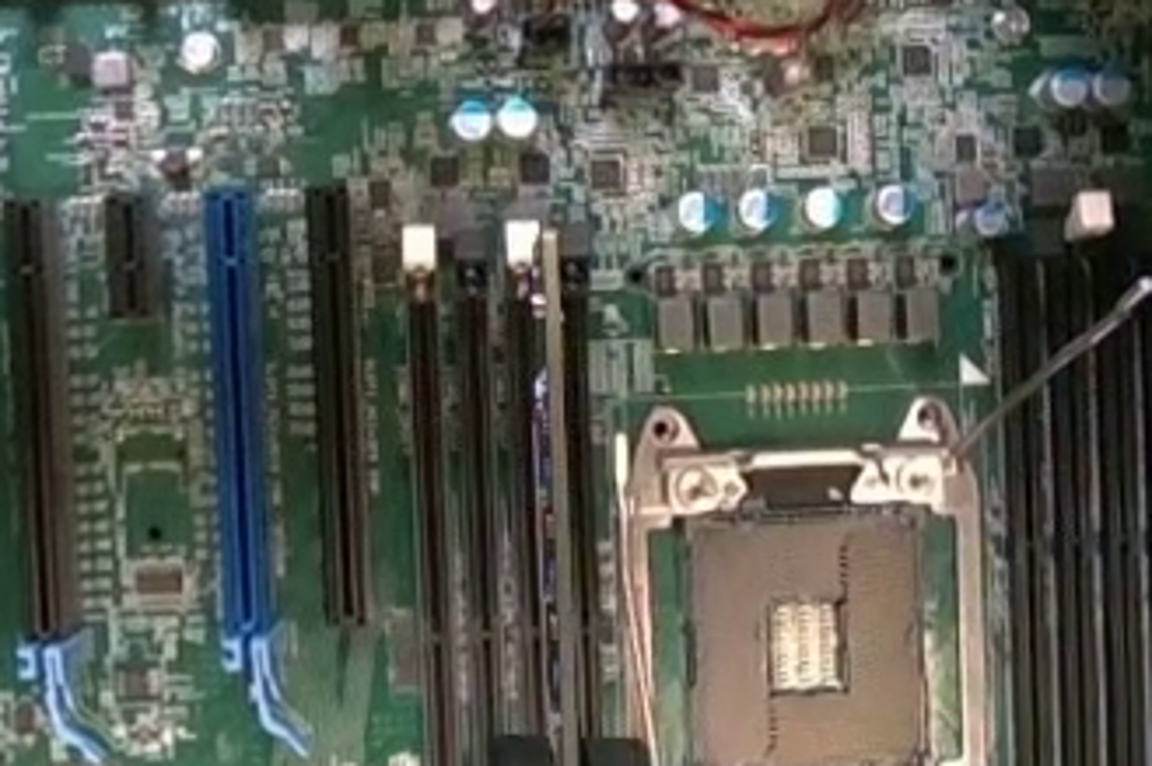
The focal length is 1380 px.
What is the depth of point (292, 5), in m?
0.288
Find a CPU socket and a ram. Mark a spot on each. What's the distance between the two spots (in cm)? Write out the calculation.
CPU socket: at (800, 641), depth ≈ 29.2 cm
Ram: at (568, 550), depth ≈ 28.8 cm
Gap across the image ≈ 5.3 cm
Depth gap = 29.2 - 28.8 = 0.4 cm
Straight-line distance = √(gap across the image² + depth gap²) = √(5.3² + 0.4²) = 5.3 cm
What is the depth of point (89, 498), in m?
0.289
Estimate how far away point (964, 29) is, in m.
0.292
